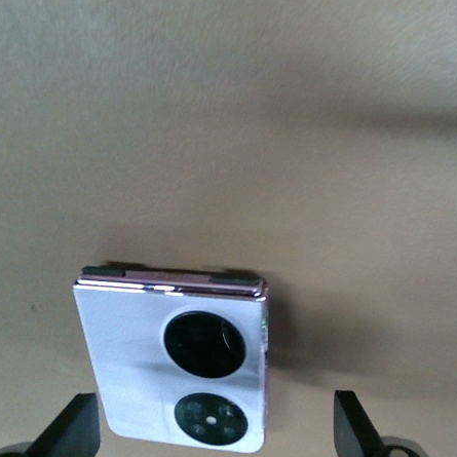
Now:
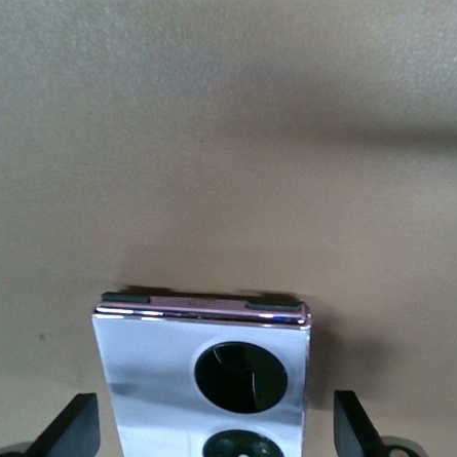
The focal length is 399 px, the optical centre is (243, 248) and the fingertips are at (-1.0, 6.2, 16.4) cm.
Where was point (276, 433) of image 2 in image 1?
[239, 397]
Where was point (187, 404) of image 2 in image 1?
[159, 368]
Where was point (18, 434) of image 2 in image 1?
[16, 398]
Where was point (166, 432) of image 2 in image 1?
[142, 395]
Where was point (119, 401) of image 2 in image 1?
[99, 365]
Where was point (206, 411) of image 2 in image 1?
[176, 375]
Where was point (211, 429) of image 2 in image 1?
[181, 392]
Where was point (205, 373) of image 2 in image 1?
[173, 340]
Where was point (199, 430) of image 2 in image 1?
[171, 393]
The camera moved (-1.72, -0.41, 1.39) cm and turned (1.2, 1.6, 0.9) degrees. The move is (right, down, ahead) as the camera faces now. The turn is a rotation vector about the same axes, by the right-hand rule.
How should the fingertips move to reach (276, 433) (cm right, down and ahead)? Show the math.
Match in image 1: (239, 397)
Lens distortion: small
Corrected for the turn = (239, 397) rotated by (-1.2, -1.6, -0.9) degrees = (230, 407)
Parallax in x = 230 - 276 = -46 px
Pixels from centre = 230 - 243 = -13 px
Depth = (focal length * move right - pixels from centre * move ahead) / parallax = (399 * (-1.72) - (-13) * 1.39) / (-46) = (-686.28 - (-18.07)) / (-46) = -668.21 / (-46) = 14.5 cm
Right of the camera = (x - centre x) * depth / focal length = (276 - 243) * 14.5 / 399 = 1.2 cm
Down from the camera = (y - centre y) * depth / focal length = (433 - 248) * 14.5 / 399 = 6.7 cm
From the fingertips = (right, down, depth) - fingertips = (1.2, 6.7, 14.5) - (-1.0, 6.2, 16.4) = (2.2, 0.5, -1.9) cm
Would closing now pinch that exact spot? maybe
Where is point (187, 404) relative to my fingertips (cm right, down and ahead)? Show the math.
Match in image 1: (159, 368)
Lens distortion: small
Corrected for the turn = (159, 368) rotated by (-1.2, -1.6, -0.9) degrees = (149, 379)
Parallax in x = 149 - 187 = -38 px
Pixels from centre = 149 - 243 = -94 px
Depth = (focal length * move right - pixels from centre * move ahead) / parallax = (399 * (-1.72) - (-94) * 1.39) / (-38) = (-686.28 - (-130.66)) / (-38) = -555.62 / (-38) = 14.6 cm
Right of the camera = (x - centre x) * depth / focal length = (187 - 243) * 14.6 / 399 = -2.0 cm
Down from the camera = (y - centre y) * depth / focal length = (404 - 248) * 14.6 / 399 = 5.7 cm
From the fingertips = (right, down, depth) - fingertips = (-2.0, 5.7, 14.6) - (-1.0, 6.2, 16.4) = (-1.0, -0.5, -1.8) cm
Would closing now pinch that exact spot? yes
